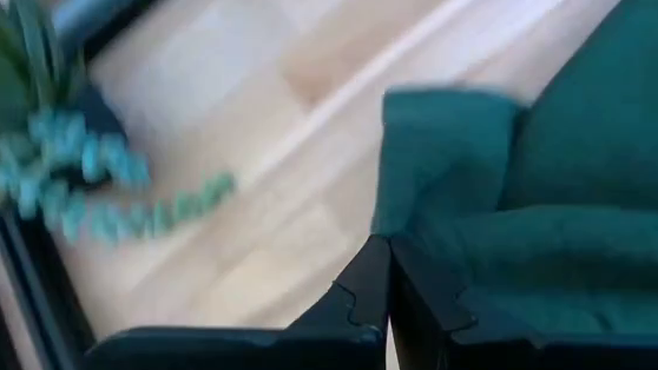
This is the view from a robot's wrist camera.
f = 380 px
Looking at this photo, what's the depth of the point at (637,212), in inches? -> about 6.1 in
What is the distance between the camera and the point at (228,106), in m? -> about 0.248 m
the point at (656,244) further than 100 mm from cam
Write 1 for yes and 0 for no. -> 1
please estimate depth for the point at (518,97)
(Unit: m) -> about 0.200 m
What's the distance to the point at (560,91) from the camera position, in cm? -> about 17.8 cm
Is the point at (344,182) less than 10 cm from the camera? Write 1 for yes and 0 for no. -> 0
